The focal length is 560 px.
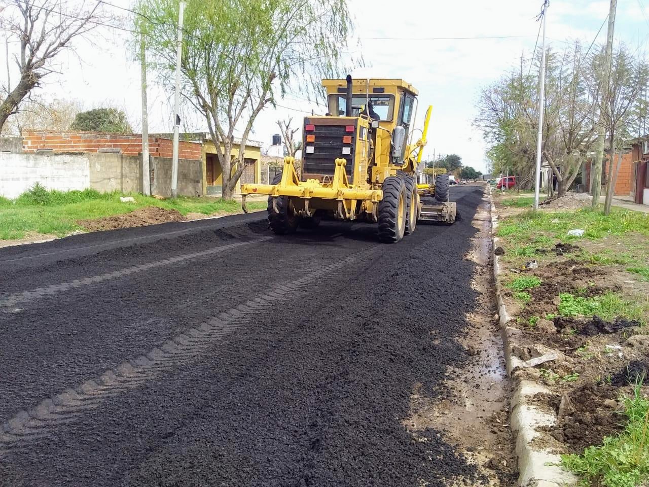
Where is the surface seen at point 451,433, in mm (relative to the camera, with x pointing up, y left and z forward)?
(-1263, -841, 3705)

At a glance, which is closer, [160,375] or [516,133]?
[160,375]

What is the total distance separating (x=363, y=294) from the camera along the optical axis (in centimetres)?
698

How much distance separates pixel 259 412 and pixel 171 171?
71.9 ft

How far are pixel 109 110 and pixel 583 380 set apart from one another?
43.2 metres

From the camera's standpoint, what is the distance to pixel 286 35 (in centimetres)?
2166

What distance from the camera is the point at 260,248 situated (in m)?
10.4

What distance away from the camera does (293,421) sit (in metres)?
3.58

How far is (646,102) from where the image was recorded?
53.6 feet

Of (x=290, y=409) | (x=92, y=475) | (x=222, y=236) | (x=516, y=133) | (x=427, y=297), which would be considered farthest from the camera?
(x=516, y=133)

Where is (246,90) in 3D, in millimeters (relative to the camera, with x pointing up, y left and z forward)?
(6091, 3111, 22125)

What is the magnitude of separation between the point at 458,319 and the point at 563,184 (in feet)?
73.2

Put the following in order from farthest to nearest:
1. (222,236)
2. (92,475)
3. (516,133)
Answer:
(516,133) > (222,236) > (92,475)

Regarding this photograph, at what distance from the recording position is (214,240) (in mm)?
11680

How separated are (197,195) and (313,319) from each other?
22.3m

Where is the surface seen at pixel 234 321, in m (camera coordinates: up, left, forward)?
(-0.80, 0.93, 5.74)

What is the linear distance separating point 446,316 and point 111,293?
157 inches

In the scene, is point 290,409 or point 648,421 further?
point 290,409

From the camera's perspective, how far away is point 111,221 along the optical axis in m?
14.9

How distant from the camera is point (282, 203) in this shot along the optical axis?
11.6 m

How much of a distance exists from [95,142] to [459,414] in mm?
24605

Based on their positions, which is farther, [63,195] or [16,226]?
[63,195]

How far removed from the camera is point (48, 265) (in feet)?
27.0
